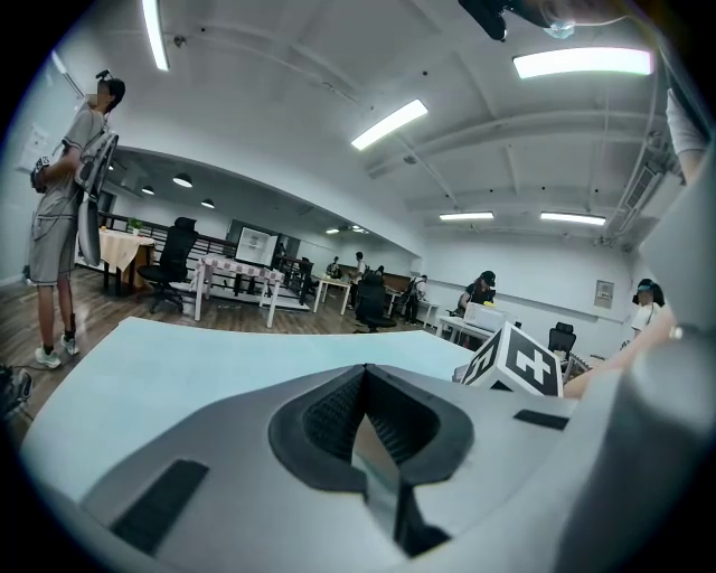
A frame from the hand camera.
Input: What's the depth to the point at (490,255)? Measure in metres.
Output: 3.72 metres.
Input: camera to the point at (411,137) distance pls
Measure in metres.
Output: 2.29 metres.
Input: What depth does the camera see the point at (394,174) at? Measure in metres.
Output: 3.38 metres.
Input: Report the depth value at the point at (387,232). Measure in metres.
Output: 4.23 metres.
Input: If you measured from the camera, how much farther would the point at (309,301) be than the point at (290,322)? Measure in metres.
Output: 1.67 metres.
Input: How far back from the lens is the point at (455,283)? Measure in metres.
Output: 4.34 metres.
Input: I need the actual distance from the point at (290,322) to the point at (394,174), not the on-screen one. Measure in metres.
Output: 3.71 metres.
